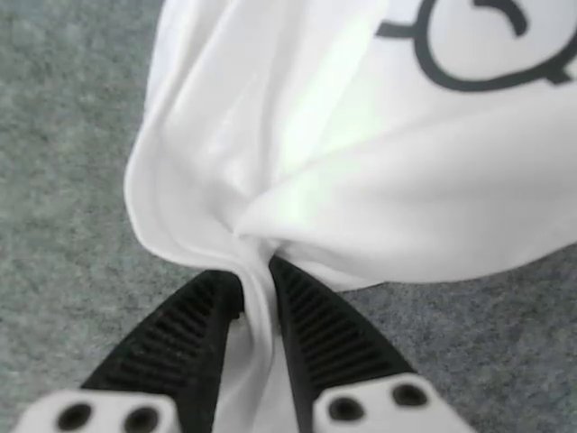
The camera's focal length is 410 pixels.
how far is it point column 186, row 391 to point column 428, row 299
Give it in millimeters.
A straight line from point column 186, row 391 to point column 428, row 299 would be 77 mm long.
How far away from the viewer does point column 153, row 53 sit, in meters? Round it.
From the viewpoint of this photo, point column 153, row 53 is 0.10 m away.
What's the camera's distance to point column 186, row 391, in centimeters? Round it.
The z-distance from the camera to point column 186, row 391 is 8 cm.
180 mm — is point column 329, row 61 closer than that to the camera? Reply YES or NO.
YES
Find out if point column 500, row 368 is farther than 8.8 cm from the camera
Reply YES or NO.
YES
